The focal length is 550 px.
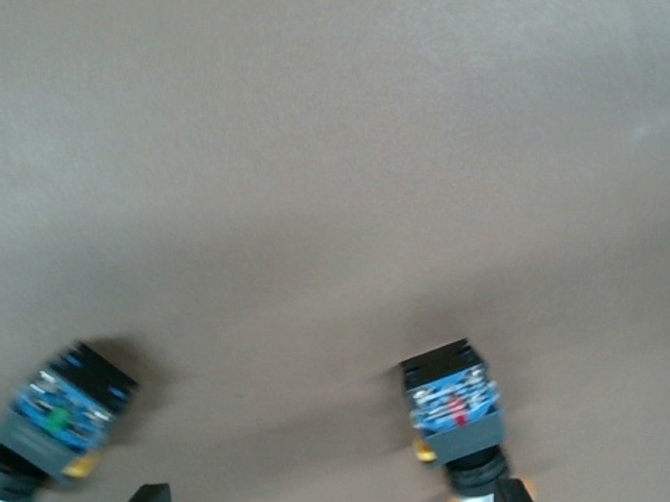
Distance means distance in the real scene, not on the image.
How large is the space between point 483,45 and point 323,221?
9.3 cm

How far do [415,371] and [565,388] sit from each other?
0.076 m

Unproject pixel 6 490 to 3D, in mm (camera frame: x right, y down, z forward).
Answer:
(-133, 97, 222)

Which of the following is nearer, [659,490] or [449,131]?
[449,131]

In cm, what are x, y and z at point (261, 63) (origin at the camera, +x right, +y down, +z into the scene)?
(-2.8, -7.1, 21.4)

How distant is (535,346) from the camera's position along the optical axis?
240 millimetres

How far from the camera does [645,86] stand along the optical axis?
0.215 m

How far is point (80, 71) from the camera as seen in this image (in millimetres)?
215

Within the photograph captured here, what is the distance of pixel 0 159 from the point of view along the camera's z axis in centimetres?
22.2

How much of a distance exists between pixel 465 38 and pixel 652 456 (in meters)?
0.215

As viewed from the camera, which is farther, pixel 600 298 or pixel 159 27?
pixel 600 298

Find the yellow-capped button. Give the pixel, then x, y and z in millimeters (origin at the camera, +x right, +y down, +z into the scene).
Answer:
(458, 426), at (51, 72, 217)

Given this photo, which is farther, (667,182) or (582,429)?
(582,429)

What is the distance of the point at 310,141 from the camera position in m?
0.220

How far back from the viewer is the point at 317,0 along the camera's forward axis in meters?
0.209

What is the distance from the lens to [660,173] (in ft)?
0.730

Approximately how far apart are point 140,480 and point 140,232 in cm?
11.8

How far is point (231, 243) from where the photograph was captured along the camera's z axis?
22.9 cm
